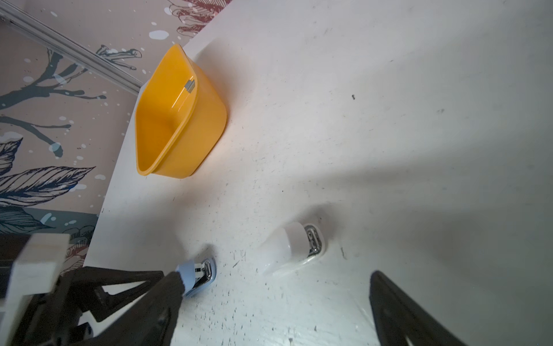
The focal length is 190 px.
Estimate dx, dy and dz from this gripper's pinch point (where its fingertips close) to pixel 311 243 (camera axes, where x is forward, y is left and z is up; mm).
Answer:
(65, -30, -6)

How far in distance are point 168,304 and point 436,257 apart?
152 millimetres

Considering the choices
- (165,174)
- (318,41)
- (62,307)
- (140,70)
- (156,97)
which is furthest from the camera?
(140,70)

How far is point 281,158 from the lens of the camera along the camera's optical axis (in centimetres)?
21.9

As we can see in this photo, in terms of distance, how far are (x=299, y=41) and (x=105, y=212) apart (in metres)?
0.649

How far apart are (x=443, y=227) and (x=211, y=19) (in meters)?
0.635

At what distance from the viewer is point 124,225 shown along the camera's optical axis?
0.439m

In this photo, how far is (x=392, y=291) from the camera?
0.256ft

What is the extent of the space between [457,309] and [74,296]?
31.8 cm

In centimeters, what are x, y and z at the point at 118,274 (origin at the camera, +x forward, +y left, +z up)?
(21.1, 17.1, -10.7)

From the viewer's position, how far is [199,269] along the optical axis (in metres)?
0.228

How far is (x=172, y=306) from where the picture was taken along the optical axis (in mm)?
86

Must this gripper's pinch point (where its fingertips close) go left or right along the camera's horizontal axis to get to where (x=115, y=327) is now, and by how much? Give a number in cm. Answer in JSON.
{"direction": "left", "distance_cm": 5.0}

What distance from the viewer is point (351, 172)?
0.168 meters

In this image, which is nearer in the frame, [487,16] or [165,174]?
[487,16]

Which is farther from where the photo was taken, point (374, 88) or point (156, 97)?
point (156, 97)

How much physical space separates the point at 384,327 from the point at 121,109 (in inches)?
36.61

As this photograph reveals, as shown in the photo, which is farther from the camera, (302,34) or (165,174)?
(165,174)

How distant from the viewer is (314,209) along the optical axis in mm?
179

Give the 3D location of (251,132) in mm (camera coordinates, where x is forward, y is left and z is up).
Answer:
(262, 32, 47)

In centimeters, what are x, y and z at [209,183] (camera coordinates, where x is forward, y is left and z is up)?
(28.7, 9.7, -1.9)

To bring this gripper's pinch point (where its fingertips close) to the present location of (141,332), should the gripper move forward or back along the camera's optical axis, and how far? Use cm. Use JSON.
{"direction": "back", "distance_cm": 2.8}

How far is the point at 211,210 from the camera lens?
267 mm

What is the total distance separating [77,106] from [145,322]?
0.851 metres

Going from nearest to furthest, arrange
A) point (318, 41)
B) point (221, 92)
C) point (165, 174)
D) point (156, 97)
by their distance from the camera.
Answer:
1. point (318, 41)
2. point (165, 174)
3. point (221, 92)
4. point (156, 97)

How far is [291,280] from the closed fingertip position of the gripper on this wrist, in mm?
89

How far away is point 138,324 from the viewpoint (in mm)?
65
